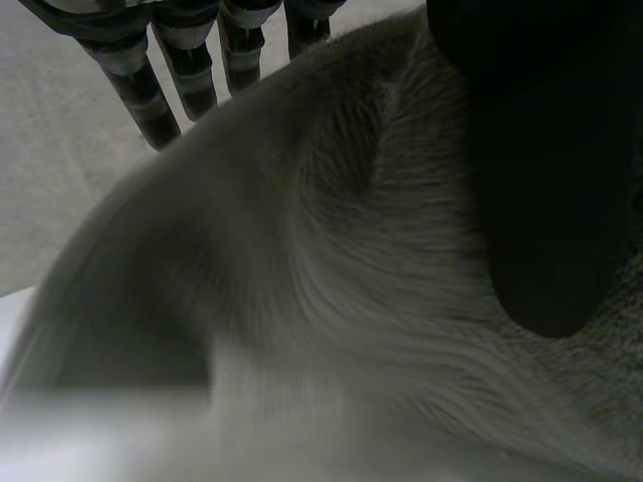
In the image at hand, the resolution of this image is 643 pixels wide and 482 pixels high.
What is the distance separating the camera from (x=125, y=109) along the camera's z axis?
21.65 inches

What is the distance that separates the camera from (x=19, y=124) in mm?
479

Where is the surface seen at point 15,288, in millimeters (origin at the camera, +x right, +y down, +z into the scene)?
(-386, 56, 492)

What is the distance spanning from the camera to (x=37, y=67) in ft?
1.590

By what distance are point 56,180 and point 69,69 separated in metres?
0.144

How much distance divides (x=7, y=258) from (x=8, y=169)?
110mm

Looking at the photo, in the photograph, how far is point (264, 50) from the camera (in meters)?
0.672

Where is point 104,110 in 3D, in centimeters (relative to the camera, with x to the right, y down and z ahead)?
(-29.7, -18.3, 53.5)

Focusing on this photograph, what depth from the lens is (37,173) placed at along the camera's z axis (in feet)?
1.626

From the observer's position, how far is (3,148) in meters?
0.472

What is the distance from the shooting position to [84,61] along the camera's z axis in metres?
0.514

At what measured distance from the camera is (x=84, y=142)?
524mm

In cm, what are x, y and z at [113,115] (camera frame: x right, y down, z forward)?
(-29.0, -17.8, 54.2)

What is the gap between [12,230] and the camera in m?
0.486
